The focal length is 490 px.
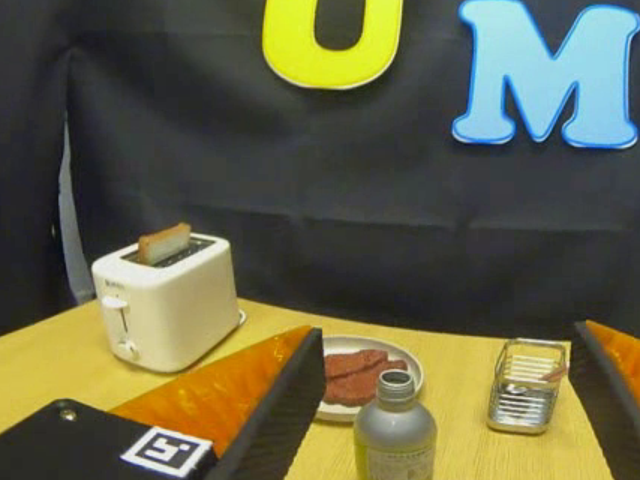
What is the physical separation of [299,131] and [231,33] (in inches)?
11.01

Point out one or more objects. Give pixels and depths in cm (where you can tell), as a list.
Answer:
- white toaster (167, 306): 62.4 cm
- bottle (394, 450): 30.9 cm
- small metal wire basket (528, 386)
- light plate (397, 353): 65.8 cm

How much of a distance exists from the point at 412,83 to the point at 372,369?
0.55 meters

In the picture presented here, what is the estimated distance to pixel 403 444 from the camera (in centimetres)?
30.7

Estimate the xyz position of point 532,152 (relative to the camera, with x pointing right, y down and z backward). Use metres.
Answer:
(0.355, -0.164, -0.756)

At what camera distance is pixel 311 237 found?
94.2 centimetres

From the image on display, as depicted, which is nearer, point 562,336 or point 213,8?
point 562,336

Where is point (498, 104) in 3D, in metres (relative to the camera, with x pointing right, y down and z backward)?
(0.298, -0.261, -0.759)

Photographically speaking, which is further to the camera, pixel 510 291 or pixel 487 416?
pixel 510 291

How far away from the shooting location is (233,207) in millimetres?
993

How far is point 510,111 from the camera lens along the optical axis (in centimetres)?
75.6

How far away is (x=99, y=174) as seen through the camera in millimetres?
1113

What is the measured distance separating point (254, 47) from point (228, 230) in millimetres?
421

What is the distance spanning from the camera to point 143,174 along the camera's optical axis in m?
1.06

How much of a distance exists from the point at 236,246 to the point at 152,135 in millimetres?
335

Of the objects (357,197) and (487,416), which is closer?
(487,416)

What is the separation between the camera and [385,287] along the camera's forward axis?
90.9 centimetres

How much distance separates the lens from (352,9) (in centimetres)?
81.9
